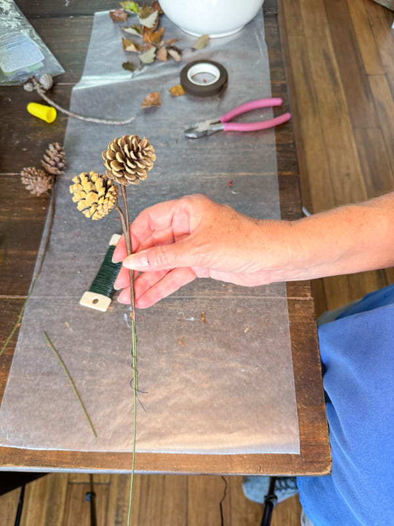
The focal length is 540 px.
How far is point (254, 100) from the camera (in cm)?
80.2
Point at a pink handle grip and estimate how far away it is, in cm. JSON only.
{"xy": [257, 124], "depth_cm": 77.6}
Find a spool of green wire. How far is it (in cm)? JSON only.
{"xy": [103, 281], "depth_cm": 68.9}
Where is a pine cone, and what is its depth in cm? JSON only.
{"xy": [129, 159], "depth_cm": 55.8}
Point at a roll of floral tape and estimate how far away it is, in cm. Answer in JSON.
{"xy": [203, 78], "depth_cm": 82.4}
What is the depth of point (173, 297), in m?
0.694
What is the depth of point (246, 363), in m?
0.653
